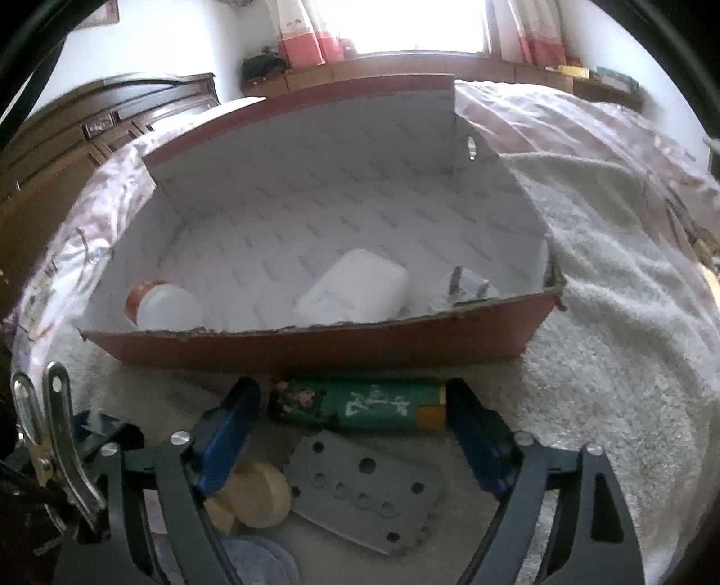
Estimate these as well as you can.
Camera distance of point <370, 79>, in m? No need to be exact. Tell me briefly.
From where the picture was taken, point <370, 79> is about 0.14 meters away.
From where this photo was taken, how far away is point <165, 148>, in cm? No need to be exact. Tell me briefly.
Relative to the camera, point <165, 148> sits at a depth of 17 centimeters.
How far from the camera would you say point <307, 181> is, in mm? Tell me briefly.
Seen from the camera, point <307, 181> lies at a depth of 217 millimeters.
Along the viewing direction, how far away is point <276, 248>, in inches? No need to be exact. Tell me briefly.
The camera sees point <276, 248> at a depth of 7 inches.
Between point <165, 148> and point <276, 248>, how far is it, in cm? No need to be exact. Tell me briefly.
Point <276, 248> and point <165, 148> sit about 15 centimeters from each other.
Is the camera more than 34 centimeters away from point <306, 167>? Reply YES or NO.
NO
